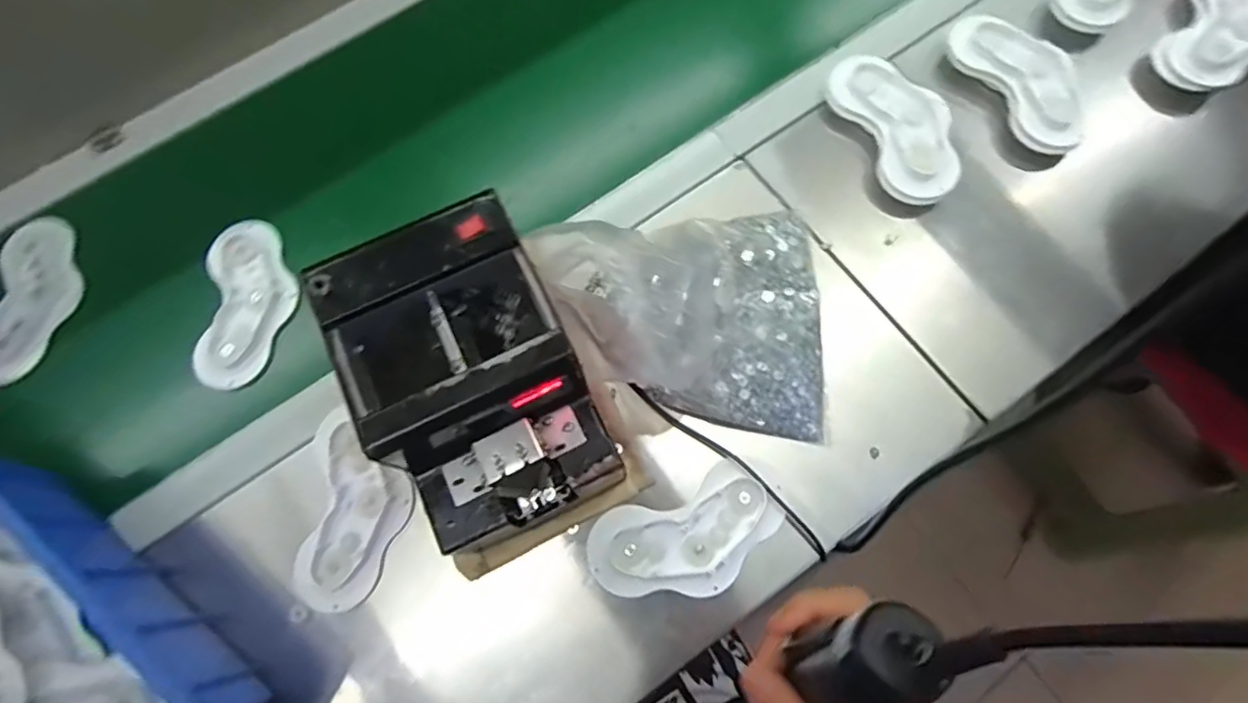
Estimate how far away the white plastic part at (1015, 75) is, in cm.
52.0
